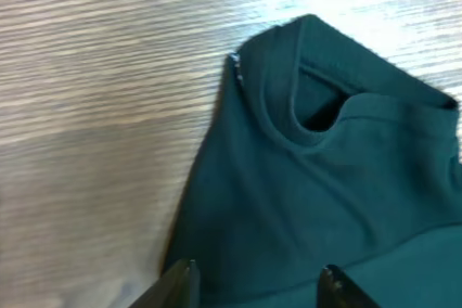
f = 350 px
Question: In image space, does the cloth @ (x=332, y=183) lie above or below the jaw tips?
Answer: The cloth @ (x=332, y=183) appears above the jaw tips in the image.

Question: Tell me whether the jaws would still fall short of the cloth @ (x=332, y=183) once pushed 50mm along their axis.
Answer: yes

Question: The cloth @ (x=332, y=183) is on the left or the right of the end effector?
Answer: With the gripper as reference, the cloth @ (x=332, y=183) sits to the right.

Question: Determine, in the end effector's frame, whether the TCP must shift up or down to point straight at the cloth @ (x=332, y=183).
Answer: For pointing at the cloth @ (x=332, y=183), the required vertical shift in the gripper frame is down.

